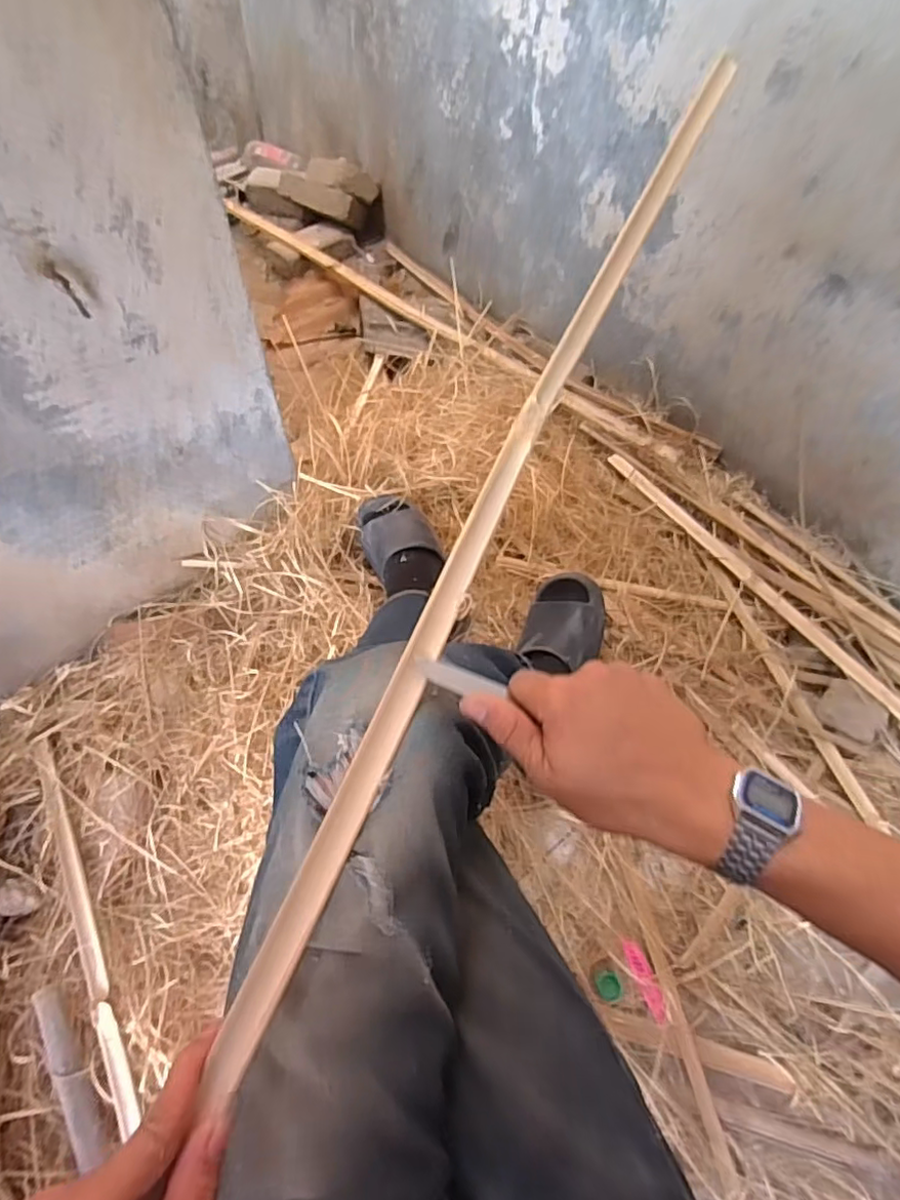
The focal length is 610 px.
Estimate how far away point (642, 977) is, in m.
0.74
